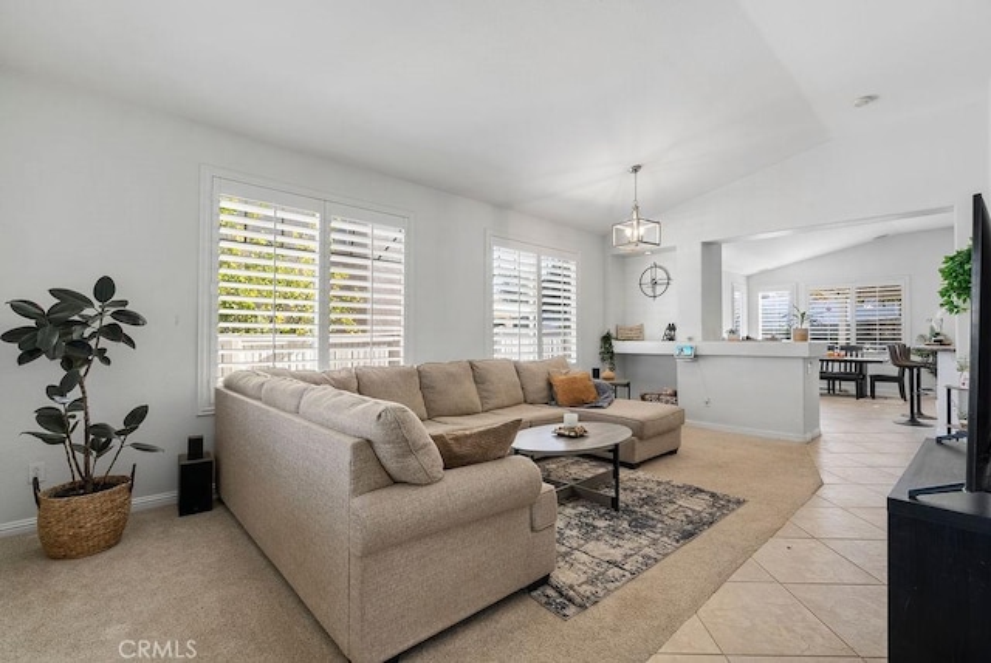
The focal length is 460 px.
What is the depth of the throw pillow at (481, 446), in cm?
198.5
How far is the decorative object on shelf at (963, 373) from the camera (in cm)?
405.1
